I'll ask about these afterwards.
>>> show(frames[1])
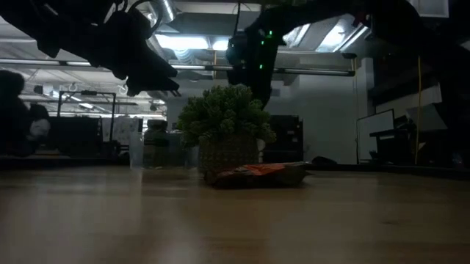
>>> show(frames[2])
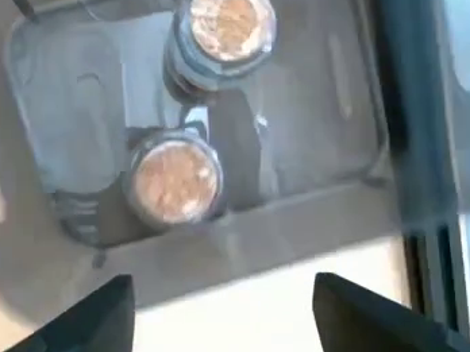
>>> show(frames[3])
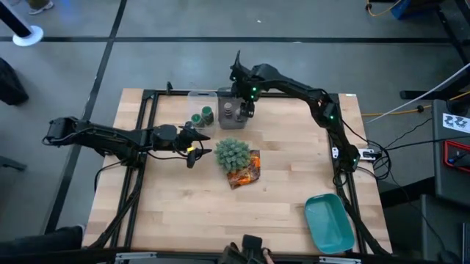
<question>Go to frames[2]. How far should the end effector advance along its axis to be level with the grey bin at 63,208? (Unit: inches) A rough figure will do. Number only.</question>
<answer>5</answer>
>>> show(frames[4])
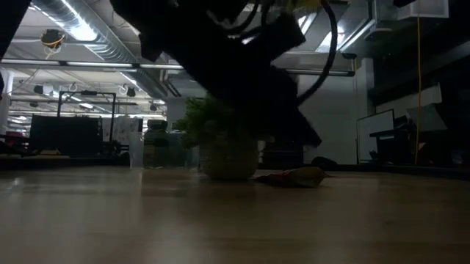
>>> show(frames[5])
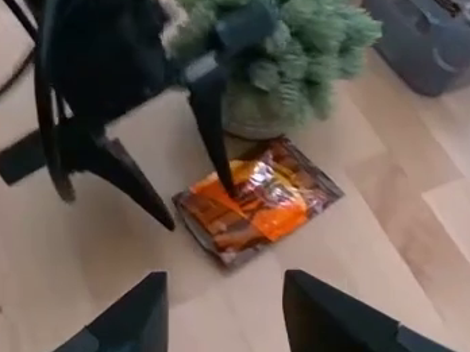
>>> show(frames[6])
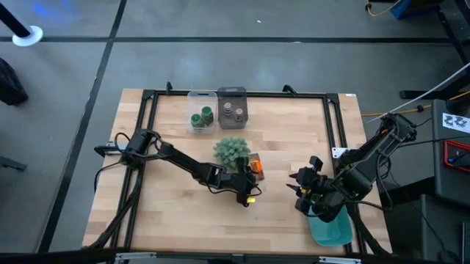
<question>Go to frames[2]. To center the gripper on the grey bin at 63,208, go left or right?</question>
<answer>left</answer>
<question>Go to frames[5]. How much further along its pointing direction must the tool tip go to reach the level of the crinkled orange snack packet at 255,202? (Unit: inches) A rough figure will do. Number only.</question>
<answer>9</answer>
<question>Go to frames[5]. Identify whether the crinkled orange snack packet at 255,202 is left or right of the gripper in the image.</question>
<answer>right</answer>
